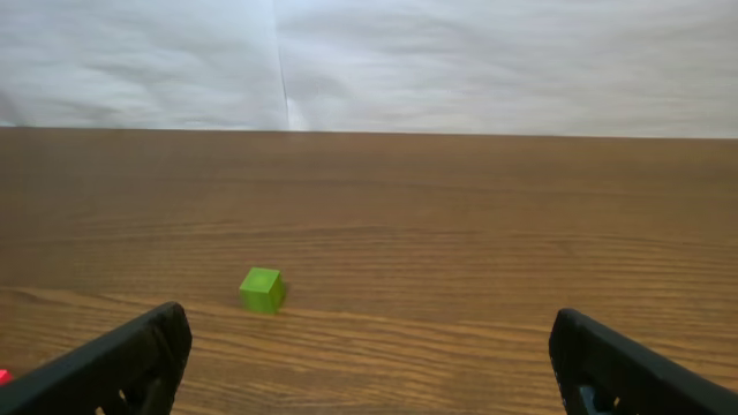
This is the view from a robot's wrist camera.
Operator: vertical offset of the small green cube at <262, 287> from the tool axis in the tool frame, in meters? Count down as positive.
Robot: 0.131
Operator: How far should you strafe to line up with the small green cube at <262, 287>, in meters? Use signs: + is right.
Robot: -0.091
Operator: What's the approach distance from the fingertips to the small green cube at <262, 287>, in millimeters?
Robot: 172
